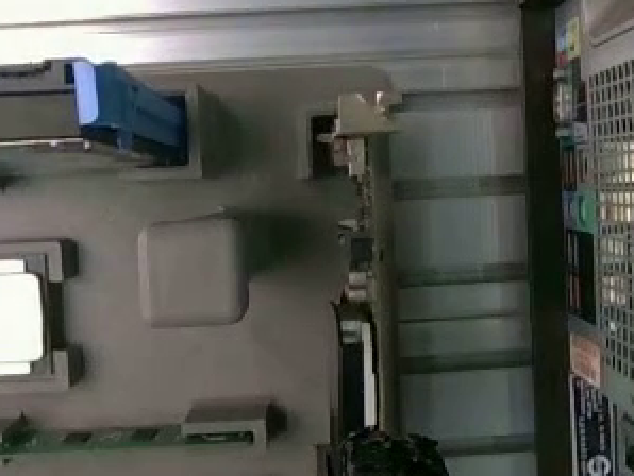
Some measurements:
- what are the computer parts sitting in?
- a grey moulded holder
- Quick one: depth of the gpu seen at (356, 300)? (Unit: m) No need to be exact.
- around 0.31 meters
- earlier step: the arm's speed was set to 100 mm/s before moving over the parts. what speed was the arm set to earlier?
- it was set to 100 mm/s.
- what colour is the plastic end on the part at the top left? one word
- blue
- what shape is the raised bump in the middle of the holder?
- a square with rounded corners
